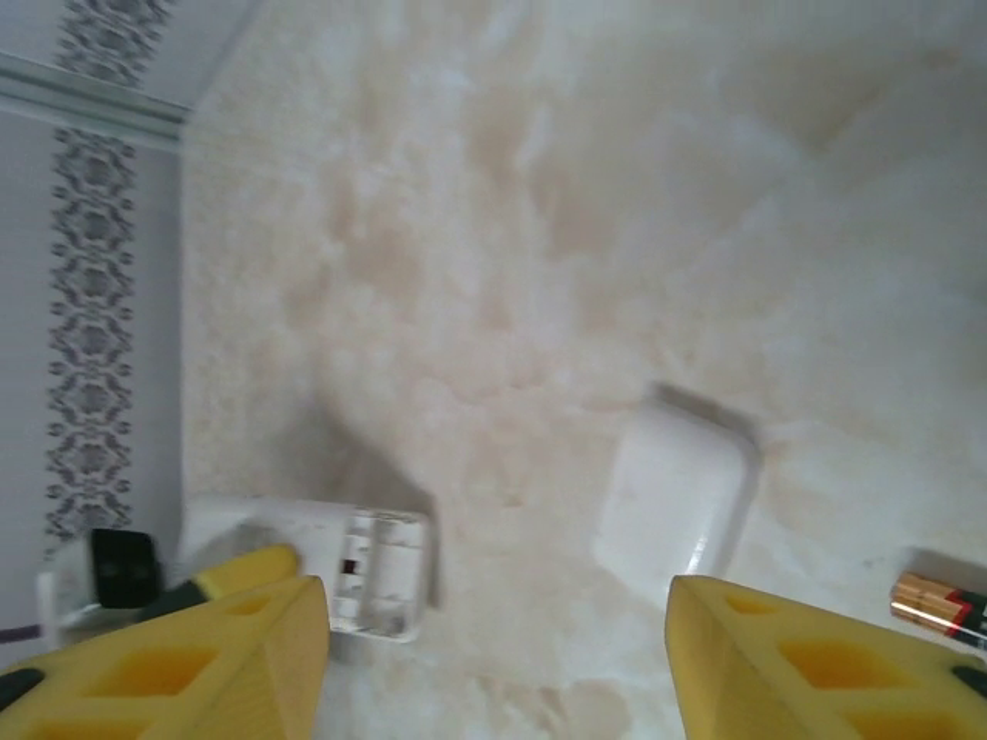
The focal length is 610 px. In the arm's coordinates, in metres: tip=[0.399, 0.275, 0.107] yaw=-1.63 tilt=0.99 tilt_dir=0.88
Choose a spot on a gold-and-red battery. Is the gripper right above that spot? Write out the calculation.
Gold-and-red battery: pixel (953, 612)
Going straight down, the gripper lands at: (783, 531)
Error right in the image: about 0.037 m
Error up in the image: about -0.010 m
Image right, in the arm's axes = (cos(yaw), sin(yaw)) = (cos(-1.63), sin(-1.63)) = (-0.059, -0.998)
Image up, in the arm's axes = (-sin(yaw), cos(yaw)) = (0.998, -0.059)
Move = error right * image right + error up * image up = 0.037 * (-0.059, -0.998) + (-0.010) * (0.998, -0.059) = (-0.012, -0.036) m
New position = tip + move = (0.399, 0.275) + (-0.012, -0.036) = (0.387, 0.239) m
Length of the move = sqrt((-0.012)^2 + (-0.036)^2) = 0.038 m
Lined up (within 0.02 m)? 0.038 >= 0.02, so no
